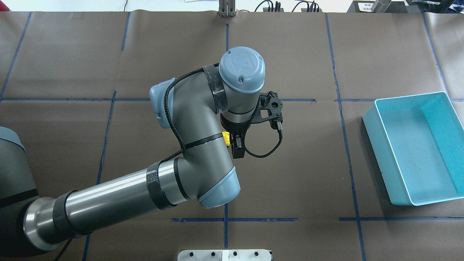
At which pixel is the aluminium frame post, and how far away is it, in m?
(226, 8), 0.989 m
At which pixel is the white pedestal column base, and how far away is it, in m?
(246, 255), 0.709 m
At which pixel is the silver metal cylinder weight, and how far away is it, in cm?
(380, 6), 107.8 cm
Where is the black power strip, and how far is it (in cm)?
(313, 8), 112.6 cm
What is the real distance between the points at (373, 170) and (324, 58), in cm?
44.6
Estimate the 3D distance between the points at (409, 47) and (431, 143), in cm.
38.7
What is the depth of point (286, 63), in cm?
95.4
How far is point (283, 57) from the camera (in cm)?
97.0
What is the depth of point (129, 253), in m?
0.719
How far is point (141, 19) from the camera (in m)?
1.018
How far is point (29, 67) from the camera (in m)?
0.935
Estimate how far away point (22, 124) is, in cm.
85.7
